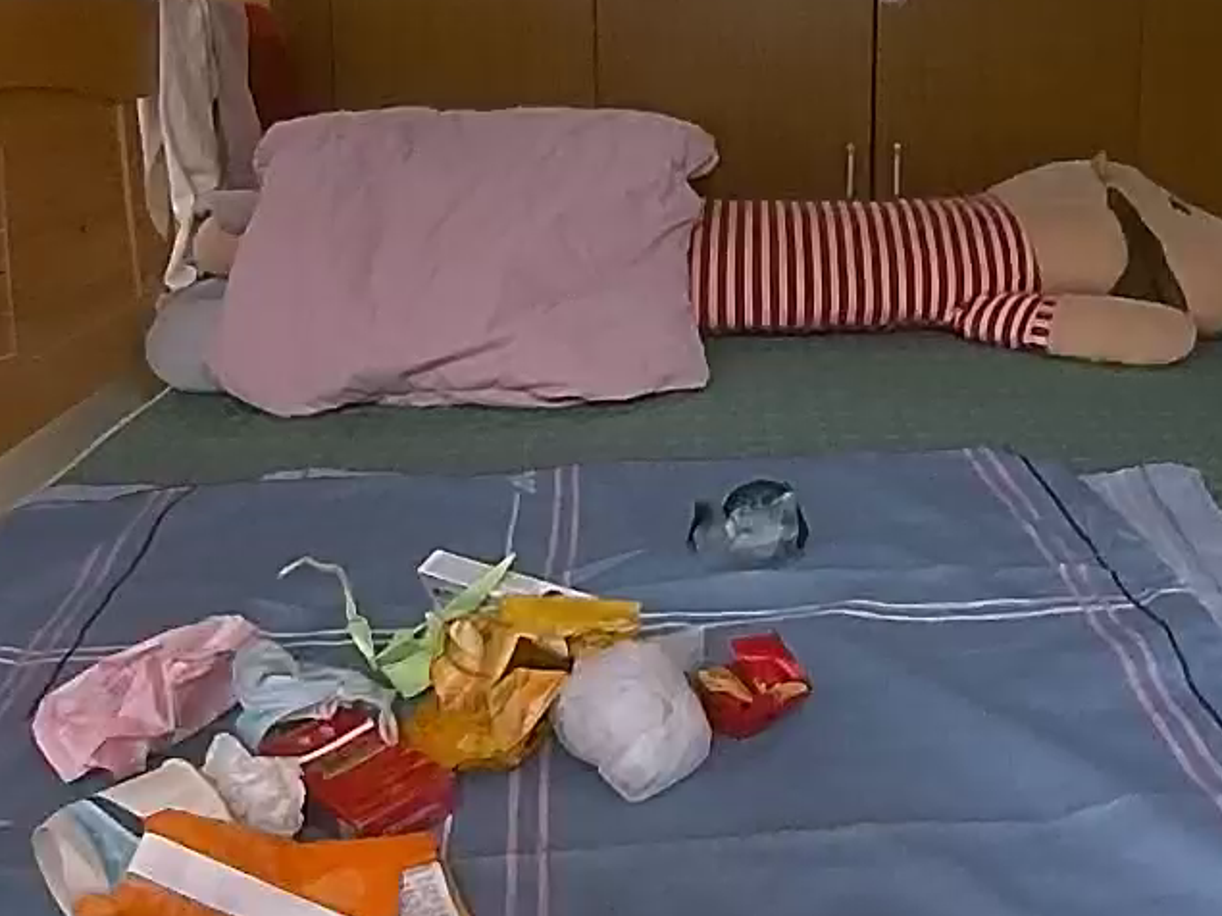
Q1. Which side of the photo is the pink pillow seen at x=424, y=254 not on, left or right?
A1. right

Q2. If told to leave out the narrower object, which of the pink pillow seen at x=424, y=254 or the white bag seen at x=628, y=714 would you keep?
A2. the pink pillow

